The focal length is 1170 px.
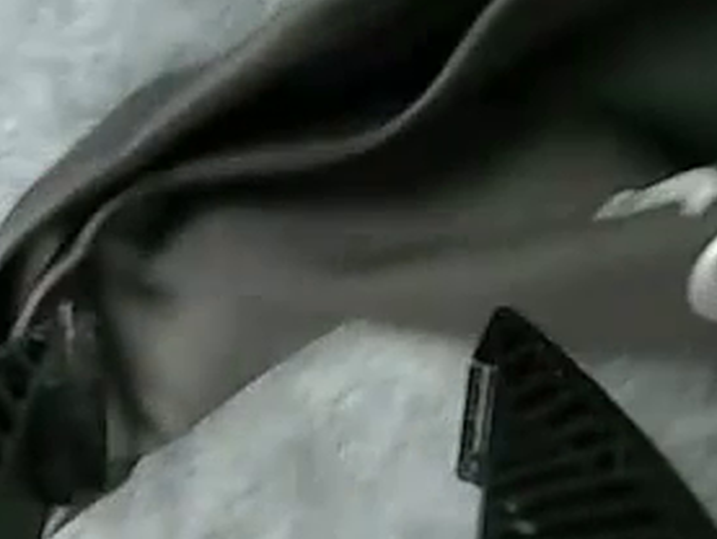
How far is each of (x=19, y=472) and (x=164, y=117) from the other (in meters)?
0.057

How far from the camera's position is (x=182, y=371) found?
0.155 metres

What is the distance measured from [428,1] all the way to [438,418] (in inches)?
2.37

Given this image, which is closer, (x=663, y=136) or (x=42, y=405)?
(x=42, y=405)

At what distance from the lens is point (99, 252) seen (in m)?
0.150

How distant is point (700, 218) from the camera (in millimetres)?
156

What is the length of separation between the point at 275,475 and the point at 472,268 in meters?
0.043

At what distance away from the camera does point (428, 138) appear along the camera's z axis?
0.156 metres

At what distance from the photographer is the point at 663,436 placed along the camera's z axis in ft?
0.592

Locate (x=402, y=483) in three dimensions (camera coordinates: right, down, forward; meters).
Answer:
(0.006, 0.030, 0.176)

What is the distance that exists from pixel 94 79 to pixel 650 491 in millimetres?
90

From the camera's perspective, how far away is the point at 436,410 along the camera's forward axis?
175 millimetres

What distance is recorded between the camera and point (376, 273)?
156mm

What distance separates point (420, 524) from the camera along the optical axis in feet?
0.582

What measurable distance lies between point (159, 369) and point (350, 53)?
0.048 metres

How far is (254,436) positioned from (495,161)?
51 mm

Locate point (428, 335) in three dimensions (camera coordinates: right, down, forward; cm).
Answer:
(0.9, 0.8, 15.8)

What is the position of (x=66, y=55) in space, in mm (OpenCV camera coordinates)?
(-40, -29, 156)

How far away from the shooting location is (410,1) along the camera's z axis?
0.149 m

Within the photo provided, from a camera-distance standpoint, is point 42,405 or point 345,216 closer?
point 42,405
